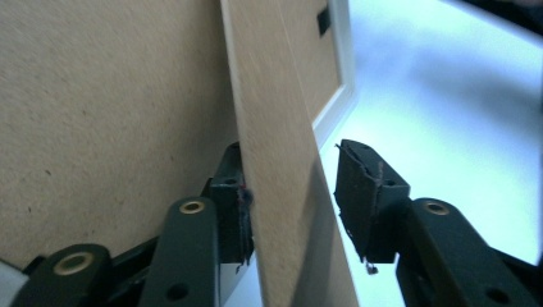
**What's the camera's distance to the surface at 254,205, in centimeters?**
Around 7.9 centimeters.

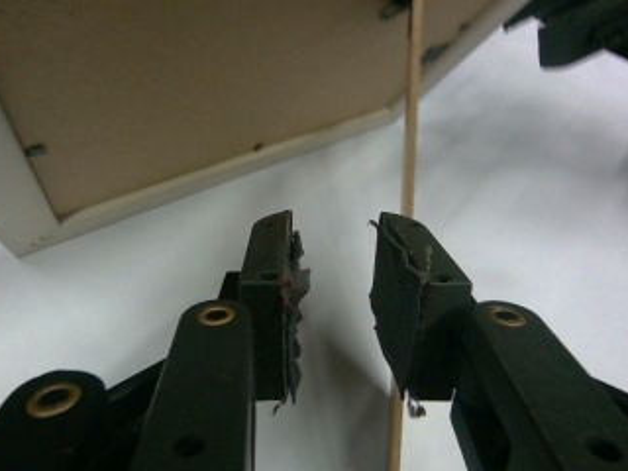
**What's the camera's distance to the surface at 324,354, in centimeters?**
Around 19.9 centimeters.

